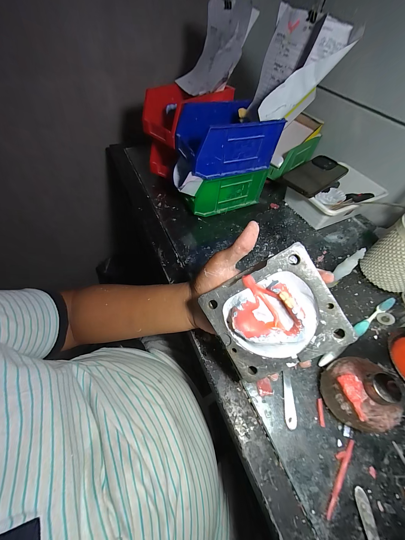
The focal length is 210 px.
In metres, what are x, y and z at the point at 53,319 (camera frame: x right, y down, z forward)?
(-0.223, 0.073, 0.313)

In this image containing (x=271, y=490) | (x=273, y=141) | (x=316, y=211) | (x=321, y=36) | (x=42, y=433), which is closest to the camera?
(x=42, y=433)

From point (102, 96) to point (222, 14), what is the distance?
0.381m

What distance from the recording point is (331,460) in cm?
23.6

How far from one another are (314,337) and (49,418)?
27.2 centimetres

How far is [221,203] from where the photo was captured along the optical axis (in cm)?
44.7

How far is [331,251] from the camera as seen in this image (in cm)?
42.2

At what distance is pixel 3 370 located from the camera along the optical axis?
200 millimetres

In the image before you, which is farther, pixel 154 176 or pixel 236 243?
pixel 154 176

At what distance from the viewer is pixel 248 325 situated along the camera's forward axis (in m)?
0.234

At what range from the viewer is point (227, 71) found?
37.3 cm

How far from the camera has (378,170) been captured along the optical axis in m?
0.452

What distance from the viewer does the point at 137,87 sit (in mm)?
523

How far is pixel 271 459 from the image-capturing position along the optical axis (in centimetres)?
23.6

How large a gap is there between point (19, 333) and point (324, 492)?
39.4cm

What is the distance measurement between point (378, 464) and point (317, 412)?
7.4 centimetres

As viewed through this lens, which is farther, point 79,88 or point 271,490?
point 79,88

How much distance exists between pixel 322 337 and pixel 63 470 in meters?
0.271

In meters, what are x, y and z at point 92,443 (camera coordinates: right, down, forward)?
(-0.116, 0.183, 0.221)

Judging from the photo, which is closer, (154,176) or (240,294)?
(240,294)

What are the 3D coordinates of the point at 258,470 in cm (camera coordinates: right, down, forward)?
(6.1, 21.9, 22.9)

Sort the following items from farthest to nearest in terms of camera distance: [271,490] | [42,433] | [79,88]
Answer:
[79,88] → [271,490] → [42,433]

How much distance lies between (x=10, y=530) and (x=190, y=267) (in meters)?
0.320
